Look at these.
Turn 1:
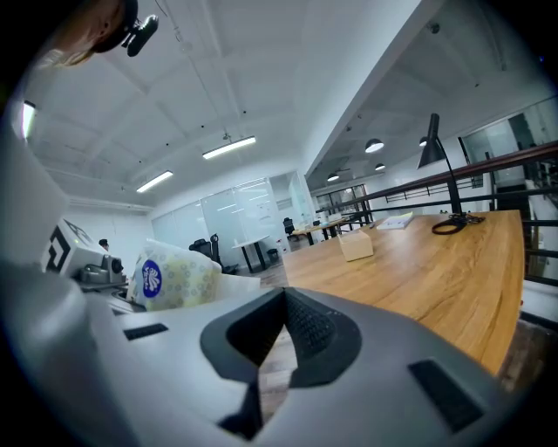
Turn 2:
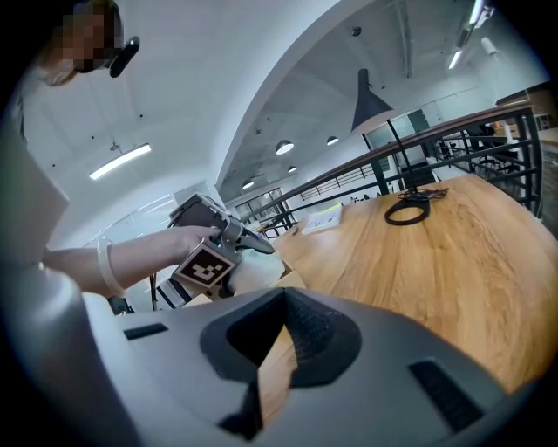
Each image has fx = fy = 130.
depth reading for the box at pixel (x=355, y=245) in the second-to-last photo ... 0.5 m
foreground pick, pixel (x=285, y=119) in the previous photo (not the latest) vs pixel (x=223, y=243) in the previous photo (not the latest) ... Pixel (x=285, y=119) in the previous photo (not the latest)
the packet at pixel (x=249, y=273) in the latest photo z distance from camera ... 0.2 m
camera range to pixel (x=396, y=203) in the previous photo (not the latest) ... 6.3 m
